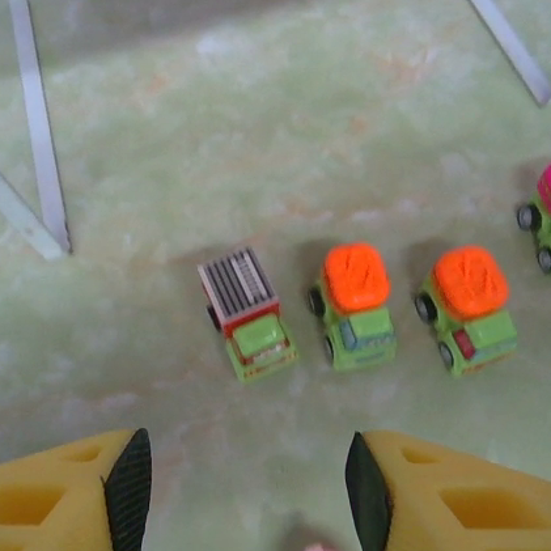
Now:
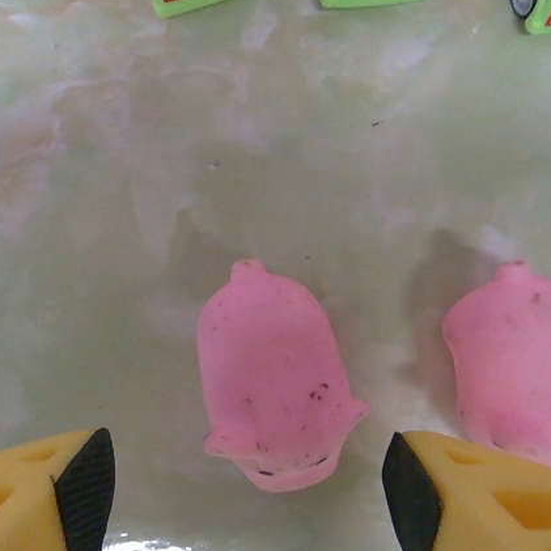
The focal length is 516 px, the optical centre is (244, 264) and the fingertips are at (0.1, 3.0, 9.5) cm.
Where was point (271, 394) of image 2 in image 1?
out of view
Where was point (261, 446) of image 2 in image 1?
out of view
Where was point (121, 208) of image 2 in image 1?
[227, 504]
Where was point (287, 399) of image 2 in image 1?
out of view
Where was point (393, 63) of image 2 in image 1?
[378, 397]
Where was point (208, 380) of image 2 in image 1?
out of view
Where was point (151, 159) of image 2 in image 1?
[242, 470]
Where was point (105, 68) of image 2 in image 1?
[210, 412]
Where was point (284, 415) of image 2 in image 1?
out of view
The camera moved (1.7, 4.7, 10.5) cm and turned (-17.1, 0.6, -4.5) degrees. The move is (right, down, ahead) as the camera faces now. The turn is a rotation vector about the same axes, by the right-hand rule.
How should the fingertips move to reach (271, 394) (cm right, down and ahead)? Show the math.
Match in image 1: out of view, so can't triangulate
Depth by eye ~ 10.1 cm
Right of the camera = (x - centre x) * depth / focal length = (271 - 244) * 10.1 / 516 = 0.5 cm
Down from the camera = (y - centre y) * depth / focal length = (394 - 264) * 10.1 / 516 = 2.5 cm
From the fingertips = (right, down, depth) - fingertips = (0.5, 2.5, 10.1) - (0.1, 3.0, 9.5) = (0.4, -0.5, 0.6) cm
Is that point where the fingertips would close? maybe
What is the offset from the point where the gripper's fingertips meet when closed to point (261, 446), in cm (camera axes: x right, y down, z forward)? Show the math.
Match in image 1: out of view, so can't triangulate
Depth by eye ~ 9.9 cm
Right of the camera = (x - centre x) * depth / focal length = (261 - 244) * 9.9 / 516 = 0.3 cm
Down from the camera = (y - centre y) * depth / focal length = (446 - 264) * 9.9 / 516 = 3.5 cm
From the fingertips = (right, down, depth) - fingertips = (0.3, 3.5, 9.9) - (0.1, 3.0, 9.5) = (0.2, 0.5, 0.4) cm
Is that point where the fingertips would close? yes
